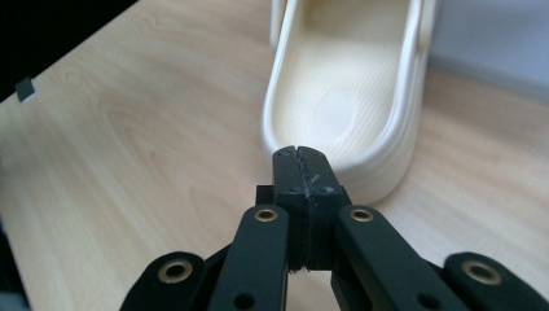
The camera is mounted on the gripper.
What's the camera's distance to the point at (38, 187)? Roughly 25.1 centimetres from the viewpoint.
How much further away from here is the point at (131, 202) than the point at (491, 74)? The point at (131, 202) sits 3.0 centimetres further back.
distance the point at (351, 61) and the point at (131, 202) About 20.0 centimetres, straight-line.
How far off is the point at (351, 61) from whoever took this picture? Its depth is about 21.6 centimetres.
